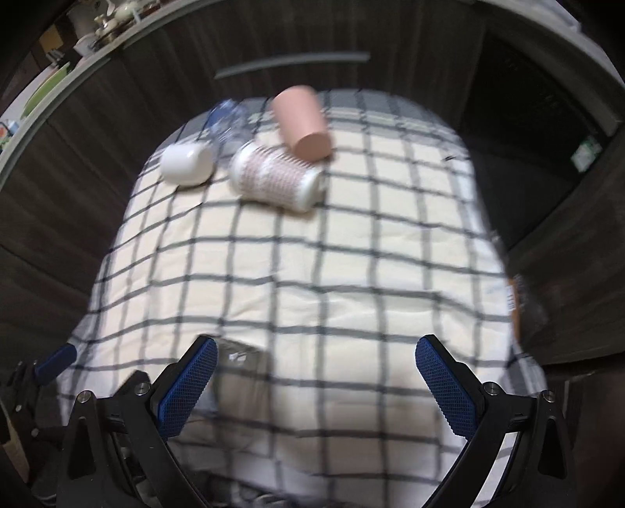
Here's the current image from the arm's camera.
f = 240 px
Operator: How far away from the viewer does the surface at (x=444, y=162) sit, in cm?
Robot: 29.2cm
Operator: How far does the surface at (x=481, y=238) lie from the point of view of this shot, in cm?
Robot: 24.4cm
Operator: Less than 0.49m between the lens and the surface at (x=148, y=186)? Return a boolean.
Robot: true
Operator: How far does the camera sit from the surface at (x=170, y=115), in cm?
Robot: 81.5cm
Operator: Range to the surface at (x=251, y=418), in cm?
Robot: 20.1cm
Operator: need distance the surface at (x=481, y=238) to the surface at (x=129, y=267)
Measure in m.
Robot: 0.488m
